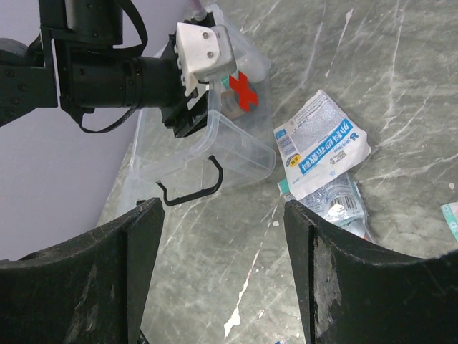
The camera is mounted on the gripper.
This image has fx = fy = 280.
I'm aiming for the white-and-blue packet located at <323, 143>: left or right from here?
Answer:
Confirmed: right.
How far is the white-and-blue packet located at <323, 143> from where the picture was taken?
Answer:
I'd say 306 millimetres.
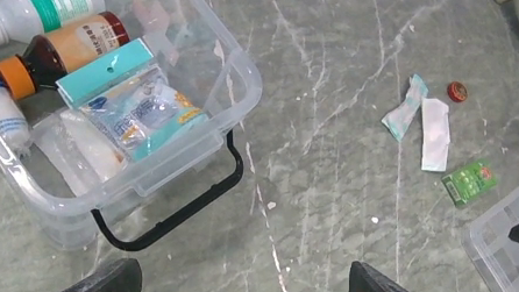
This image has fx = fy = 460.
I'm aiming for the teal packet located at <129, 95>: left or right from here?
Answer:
Confirmed: left.
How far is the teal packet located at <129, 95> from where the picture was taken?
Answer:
I'd say 351 millimetres.
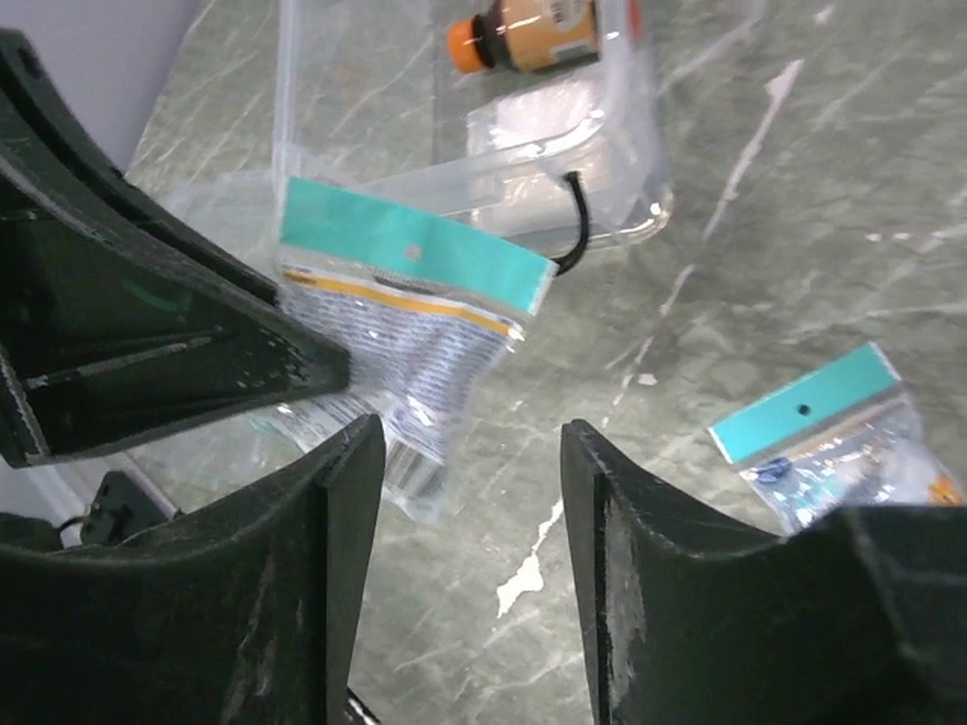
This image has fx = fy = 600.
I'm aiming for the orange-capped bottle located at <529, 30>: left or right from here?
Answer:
Confirmed: right.
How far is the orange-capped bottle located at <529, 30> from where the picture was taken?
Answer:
I'd say 317 millimetres.
